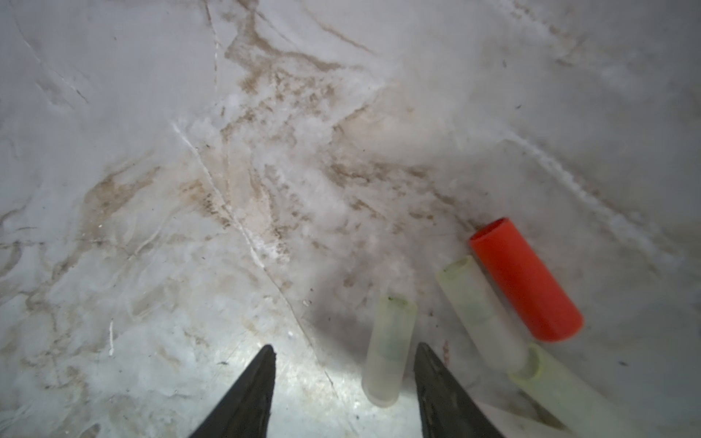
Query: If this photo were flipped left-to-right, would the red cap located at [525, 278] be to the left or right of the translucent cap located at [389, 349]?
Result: left
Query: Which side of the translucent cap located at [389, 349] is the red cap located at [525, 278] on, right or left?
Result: right
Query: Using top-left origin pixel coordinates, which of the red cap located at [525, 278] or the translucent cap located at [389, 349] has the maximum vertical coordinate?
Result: the translucent cap
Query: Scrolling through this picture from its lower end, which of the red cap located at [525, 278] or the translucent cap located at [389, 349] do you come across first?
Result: the translucent cap
